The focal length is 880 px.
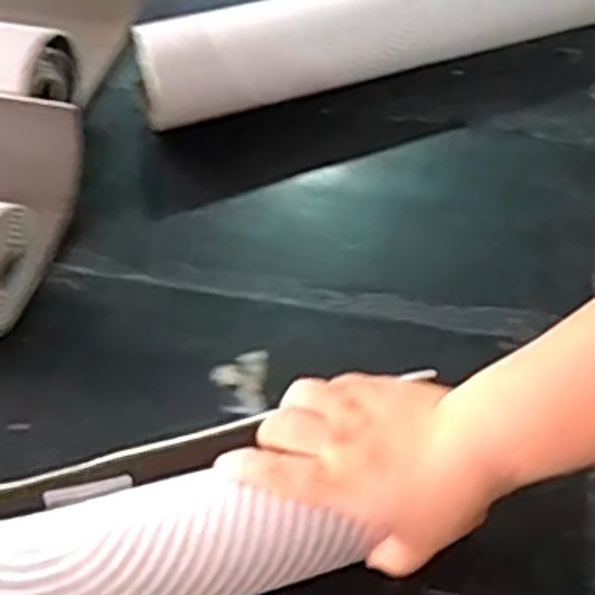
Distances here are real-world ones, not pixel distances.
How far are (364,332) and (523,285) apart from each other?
5.42 inches

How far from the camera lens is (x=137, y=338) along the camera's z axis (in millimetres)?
699

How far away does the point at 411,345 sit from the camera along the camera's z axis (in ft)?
2.222

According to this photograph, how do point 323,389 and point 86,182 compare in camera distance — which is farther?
point 86,182

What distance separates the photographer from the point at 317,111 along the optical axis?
0.868 metres

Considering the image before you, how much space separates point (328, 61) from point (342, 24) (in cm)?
3.9

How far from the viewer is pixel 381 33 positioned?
34.00 inches

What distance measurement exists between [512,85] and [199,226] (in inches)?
14.93

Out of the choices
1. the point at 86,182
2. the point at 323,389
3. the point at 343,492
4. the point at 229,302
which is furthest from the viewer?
the point at 86,182

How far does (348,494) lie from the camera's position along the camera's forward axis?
47.1cm

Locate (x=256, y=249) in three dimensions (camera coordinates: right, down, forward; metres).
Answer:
(-0.034, -0.040, 0.737)

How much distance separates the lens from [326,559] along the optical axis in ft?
1.732

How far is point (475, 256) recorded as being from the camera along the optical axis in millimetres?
713

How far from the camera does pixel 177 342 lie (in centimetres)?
69.2

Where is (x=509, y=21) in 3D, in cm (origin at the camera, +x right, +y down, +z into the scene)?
(22.3, -29.1, 89.6)

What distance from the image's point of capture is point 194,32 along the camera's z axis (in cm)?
79.6

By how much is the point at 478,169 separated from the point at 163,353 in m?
0.334

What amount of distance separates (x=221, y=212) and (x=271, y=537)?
331mm

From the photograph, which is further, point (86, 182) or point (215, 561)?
point (86, 182)

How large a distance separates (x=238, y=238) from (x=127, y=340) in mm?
125

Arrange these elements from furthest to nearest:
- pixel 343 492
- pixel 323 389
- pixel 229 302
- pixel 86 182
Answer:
pixel 86 182 > pixel 229 302 > pixel 323 389 > pixel 343 492

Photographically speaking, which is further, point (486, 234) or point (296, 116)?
point (296, 116)

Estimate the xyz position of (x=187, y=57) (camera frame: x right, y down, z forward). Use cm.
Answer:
(-10.1, -22.0, 80.4)
